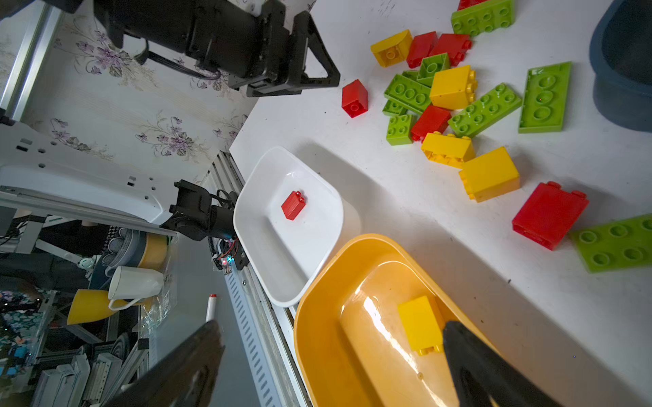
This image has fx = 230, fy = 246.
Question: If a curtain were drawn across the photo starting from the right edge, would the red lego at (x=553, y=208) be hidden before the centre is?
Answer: yes

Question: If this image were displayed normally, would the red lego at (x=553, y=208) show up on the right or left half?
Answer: right

